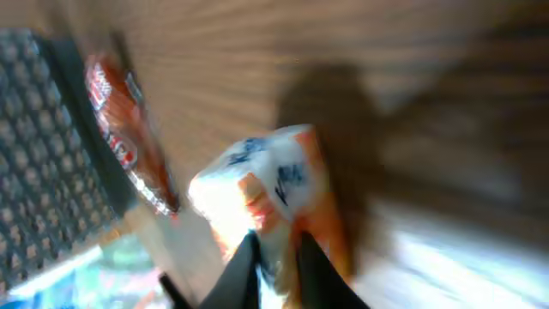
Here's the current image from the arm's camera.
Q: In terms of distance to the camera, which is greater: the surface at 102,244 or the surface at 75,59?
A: The surface at 102,244.
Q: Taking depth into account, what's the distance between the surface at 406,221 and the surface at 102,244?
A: 37 inches.
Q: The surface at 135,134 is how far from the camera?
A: 10 inches.
